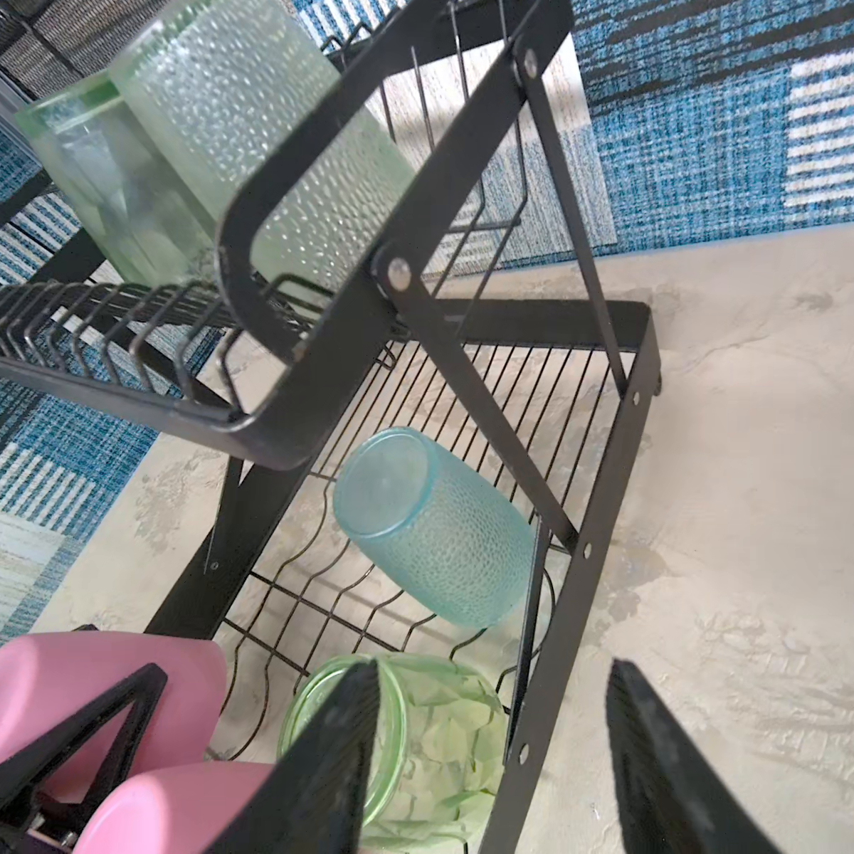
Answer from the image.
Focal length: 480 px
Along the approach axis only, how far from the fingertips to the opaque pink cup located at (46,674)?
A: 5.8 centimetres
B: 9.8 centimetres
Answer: B
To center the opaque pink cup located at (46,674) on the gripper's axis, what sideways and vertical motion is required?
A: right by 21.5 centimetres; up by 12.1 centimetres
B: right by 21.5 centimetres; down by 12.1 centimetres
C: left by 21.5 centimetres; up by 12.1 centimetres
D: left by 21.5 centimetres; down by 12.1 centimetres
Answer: D
